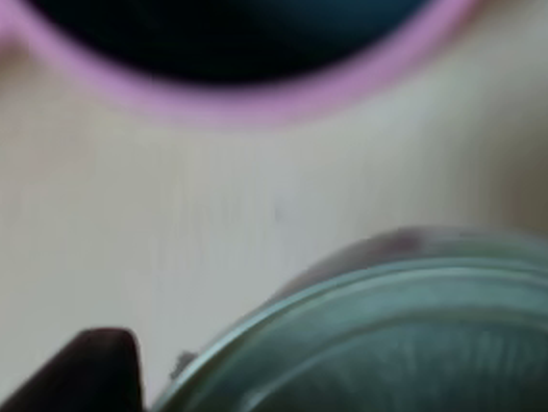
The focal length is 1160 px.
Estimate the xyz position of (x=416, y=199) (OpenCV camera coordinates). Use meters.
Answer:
(0.027, -0.001, 0.224)

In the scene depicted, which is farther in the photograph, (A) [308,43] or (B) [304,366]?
(A) [308,43]

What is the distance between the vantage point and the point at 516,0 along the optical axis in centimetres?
22.1

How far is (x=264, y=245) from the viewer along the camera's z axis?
0.751 feet

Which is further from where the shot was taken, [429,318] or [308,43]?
[308,43]

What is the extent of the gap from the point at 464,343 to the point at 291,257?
0.412 ft

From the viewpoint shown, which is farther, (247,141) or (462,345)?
(247,141)

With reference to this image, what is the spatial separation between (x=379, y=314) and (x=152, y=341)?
5.26 inches

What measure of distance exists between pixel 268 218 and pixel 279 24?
0.038 metres

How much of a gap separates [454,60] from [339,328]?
0.422 feet

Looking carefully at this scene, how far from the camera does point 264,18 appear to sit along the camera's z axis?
22.2cm

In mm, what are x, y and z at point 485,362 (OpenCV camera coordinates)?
(19, 14, 103)

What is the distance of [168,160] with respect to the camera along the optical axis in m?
0.233

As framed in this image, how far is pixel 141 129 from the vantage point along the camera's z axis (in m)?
0.234

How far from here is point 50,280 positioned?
23.6 centimetres

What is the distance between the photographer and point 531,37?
221 mm

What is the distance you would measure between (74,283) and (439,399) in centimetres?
14.2

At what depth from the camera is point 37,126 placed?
23.7cm

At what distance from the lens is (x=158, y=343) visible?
23.2 centimetres

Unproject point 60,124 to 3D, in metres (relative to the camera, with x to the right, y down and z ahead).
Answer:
(-0.042, -0.016, 0.237)

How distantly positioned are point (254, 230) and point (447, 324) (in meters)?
0.128
